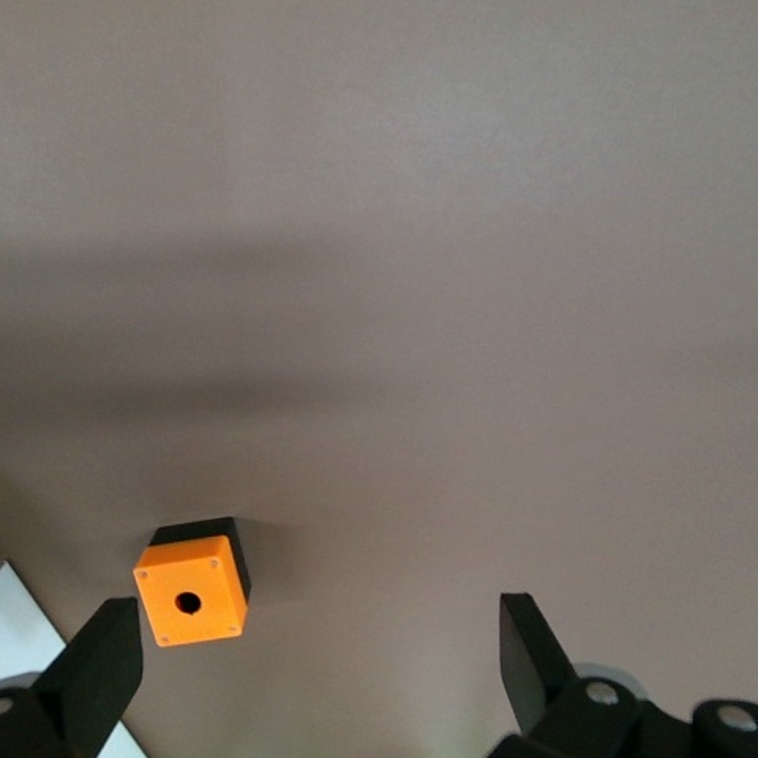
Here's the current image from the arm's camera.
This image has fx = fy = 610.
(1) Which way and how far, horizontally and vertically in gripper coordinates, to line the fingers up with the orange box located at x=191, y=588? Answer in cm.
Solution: 12.3 left / 14.6 down
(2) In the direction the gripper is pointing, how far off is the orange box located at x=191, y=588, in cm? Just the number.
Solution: 31.8
